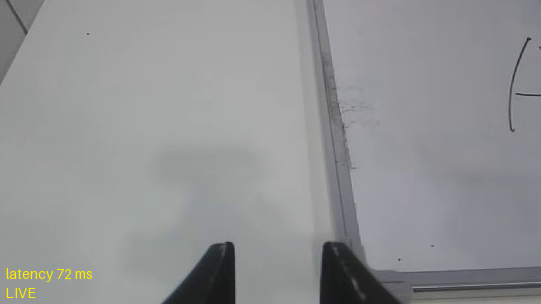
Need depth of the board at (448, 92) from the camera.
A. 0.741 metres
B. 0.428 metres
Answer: B.
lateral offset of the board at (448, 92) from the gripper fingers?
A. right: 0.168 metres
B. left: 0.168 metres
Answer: A.
